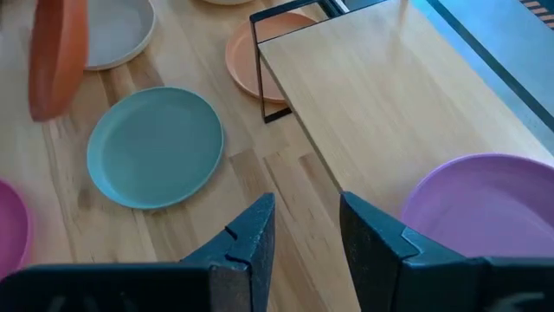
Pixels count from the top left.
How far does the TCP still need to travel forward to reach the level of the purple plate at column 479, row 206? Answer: The purple plate at column 479, row 206 is 116 millimetres ahead.
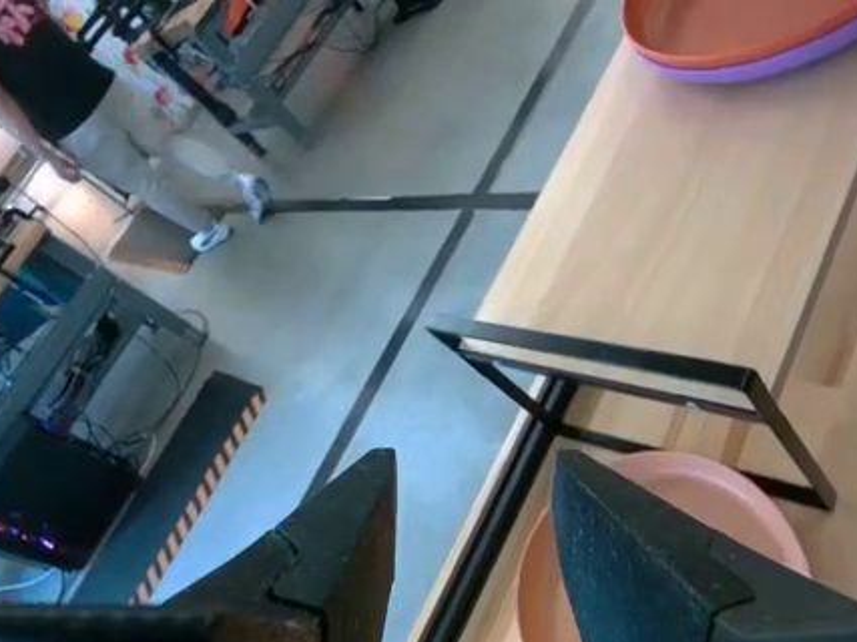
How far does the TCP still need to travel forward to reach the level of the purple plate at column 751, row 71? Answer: The purple plate at column 751, row 71 is 317 millimetres ahead.
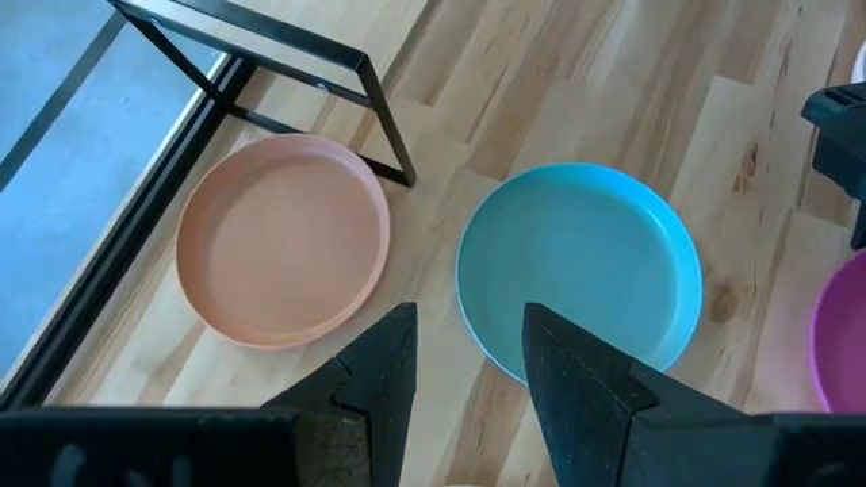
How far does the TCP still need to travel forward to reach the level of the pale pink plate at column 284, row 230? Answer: The pale pink plate at column 284, row 230 is 273 millimetres ahead.
